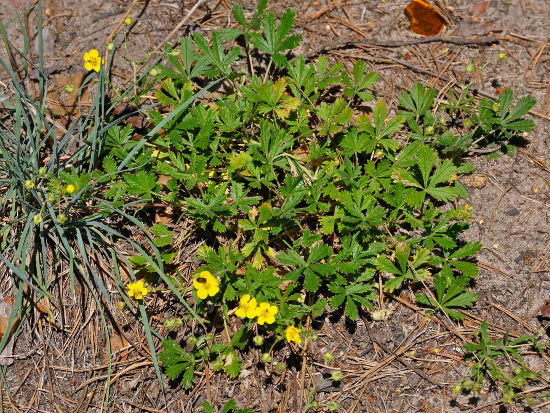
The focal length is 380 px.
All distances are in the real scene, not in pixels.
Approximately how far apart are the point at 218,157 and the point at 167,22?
50.6 inches

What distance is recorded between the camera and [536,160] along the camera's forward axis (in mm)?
2747

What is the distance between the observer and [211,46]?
2.83 metres

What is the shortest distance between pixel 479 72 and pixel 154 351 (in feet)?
9.94

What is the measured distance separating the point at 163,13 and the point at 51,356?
8.49 ft

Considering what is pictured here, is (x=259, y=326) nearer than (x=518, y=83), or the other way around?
(x=259, y=326)

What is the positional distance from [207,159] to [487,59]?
2.30 metres

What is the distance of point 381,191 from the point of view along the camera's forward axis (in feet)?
8.69

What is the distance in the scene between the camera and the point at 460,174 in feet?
9.07

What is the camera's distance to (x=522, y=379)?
86.4 inches

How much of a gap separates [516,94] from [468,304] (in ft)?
5.47

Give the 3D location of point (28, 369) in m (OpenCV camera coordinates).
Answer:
(-1.54, 1.02, 2.43)

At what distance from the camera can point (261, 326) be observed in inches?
97.2

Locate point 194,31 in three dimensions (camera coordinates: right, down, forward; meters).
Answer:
(-0.63, -1.36, 3.00)

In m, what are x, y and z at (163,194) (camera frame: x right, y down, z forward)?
(-0.75, -0.08, 2.62)

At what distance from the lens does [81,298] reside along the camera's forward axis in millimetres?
2499

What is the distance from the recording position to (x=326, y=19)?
120 inches

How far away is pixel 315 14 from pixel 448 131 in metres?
1.39

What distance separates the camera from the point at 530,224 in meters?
2.64

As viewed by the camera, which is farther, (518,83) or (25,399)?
(518,83)
